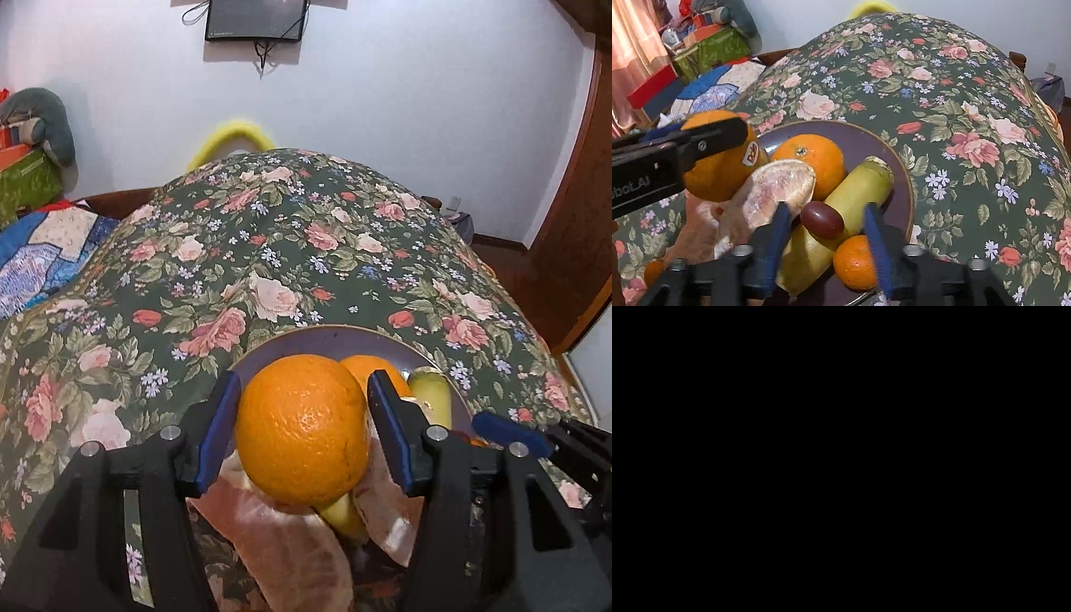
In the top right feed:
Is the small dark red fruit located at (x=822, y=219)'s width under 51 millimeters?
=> Yes.
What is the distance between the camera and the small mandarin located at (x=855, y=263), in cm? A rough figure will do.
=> Somewhere near 11 centimeters.
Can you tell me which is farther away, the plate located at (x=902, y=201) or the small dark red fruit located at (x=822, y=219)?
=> I'd go with the plate.
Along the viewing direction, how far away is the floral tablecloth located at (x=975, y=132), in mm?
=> Close to 209 millimeters.
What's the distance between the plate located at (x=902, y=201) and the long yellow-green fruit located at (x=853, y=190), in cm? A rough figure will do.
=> I get 4 centimeters.
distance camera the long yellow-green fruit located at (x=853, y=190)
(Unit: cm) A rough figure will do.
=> The long yellow-green fruit located at (x=853, y=190) sits about 15 centimeters away.
